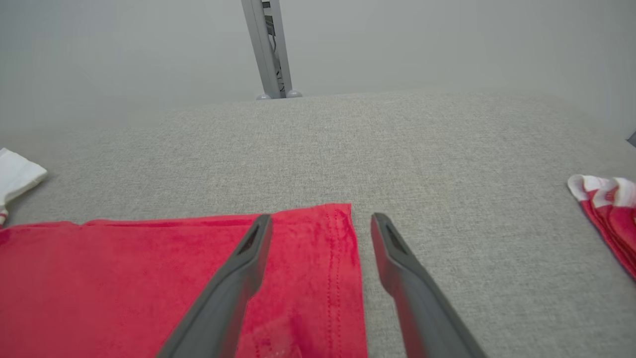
Say how far the surface at (230, 211) is from the surface at (588, 196). -> about 0.251 metres
How far into the scene is the surface at (136, 18), counting from the camera? -> about 0.458 metres
Quick one: the surface at (269, 110) nearer the lens than the surface at (588, 196)? -> no
Between the surface at (99, 86) and the surface at (230, 211), what's closest to the camera? -> the surface at (230, 211)
